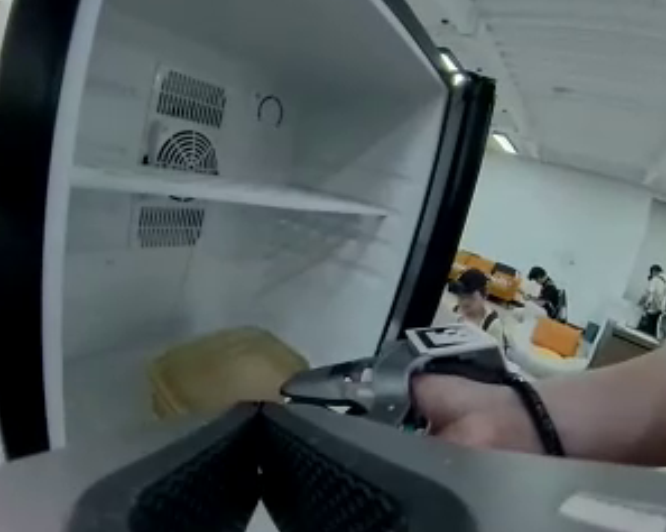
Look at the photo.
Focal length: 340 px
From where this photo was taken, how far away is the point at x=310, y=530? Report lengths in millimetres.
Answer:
83 millimetres
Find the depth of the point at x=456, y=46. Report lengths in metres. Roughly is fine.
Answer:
2.70 metres
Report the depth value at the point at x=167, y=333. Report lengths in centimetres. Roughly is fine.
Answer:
40 centimetres
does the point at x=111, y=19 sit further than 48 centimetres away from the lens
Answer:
no
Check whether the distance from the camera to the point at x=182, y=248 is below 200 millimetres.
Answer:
no
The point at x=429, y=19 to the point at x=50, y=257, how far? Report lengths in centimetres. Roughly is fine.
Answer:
316 centimetres
